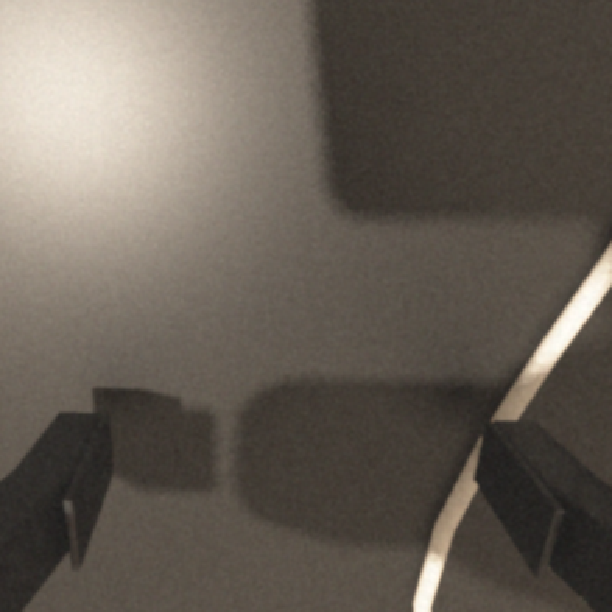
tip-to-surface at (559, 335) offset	Right 5.6 centimetres, up 2.3 centimetres, forward 0.7 centimetres.
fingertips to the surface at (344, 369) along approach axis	1.2 centimetres.
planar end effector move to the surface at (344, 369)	Right 1.2 centimetres, up 1.2 centimetres.
